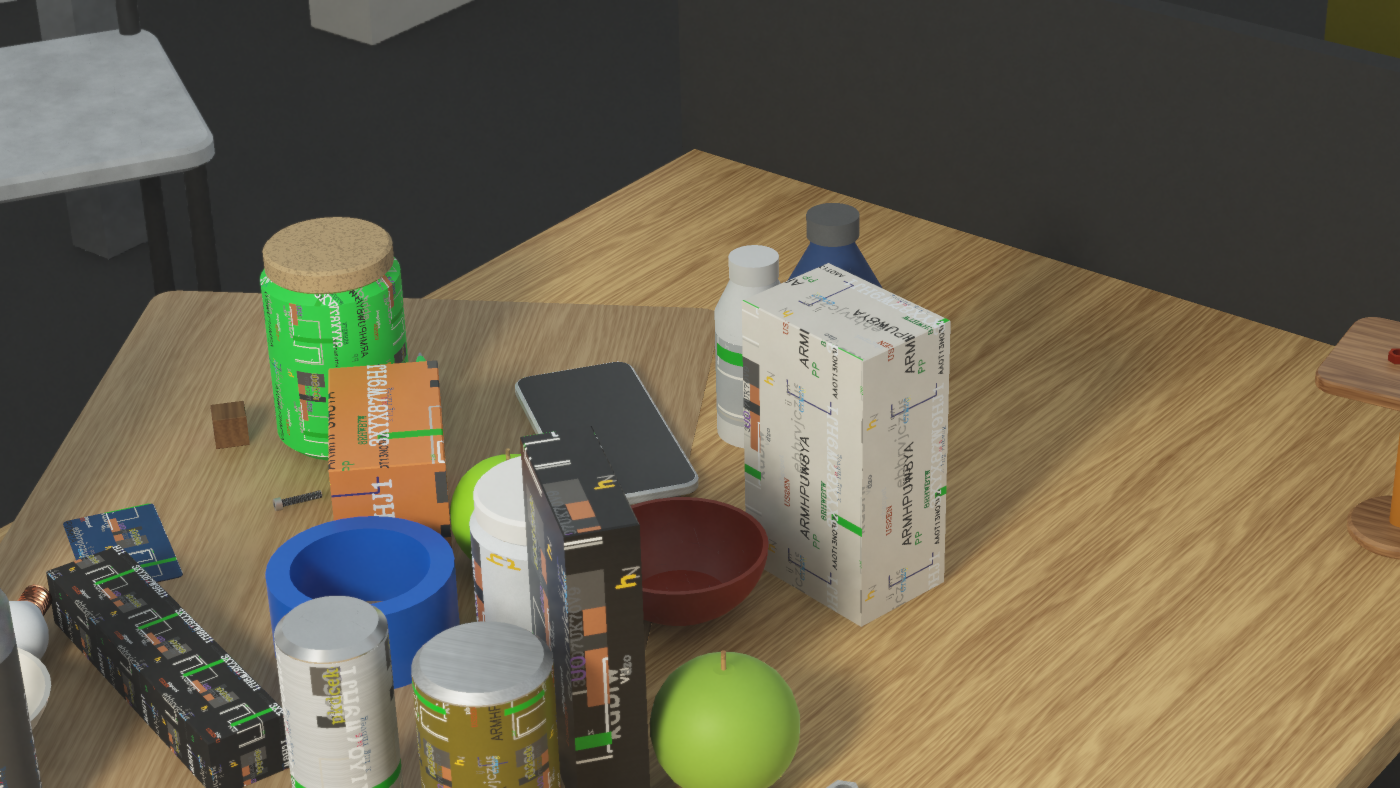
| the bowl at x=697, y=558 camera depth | 1.6 meters. |
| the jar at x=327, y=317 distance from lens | 1.6 meters. |
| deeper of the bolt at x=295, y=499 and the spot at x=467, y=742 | The bolt at x=295, y=499. |
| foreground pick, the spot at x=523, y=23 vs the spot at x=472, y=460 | The spot at x=472, y=460. |
